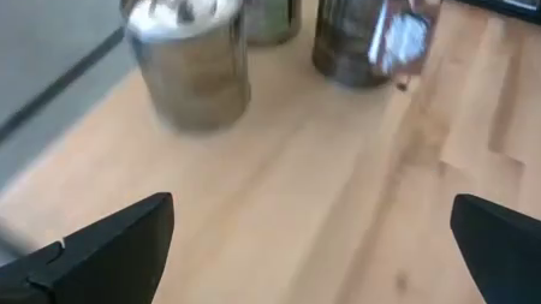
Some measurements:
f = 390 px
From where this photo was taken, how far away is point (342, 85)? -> About 511 mm.
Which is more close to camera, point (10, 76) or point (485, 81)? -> Point (485, 81).
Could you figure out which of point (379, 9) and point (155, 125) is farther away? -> Point (155, 125).
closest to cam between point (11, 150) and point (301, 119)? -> Point (301, 119).
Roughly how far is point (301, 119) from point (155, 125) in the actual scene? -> About 176 mm.
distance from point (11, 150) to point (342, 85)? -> About 1424 mm.
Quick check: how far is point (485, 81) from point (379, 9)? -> About 250 mm.
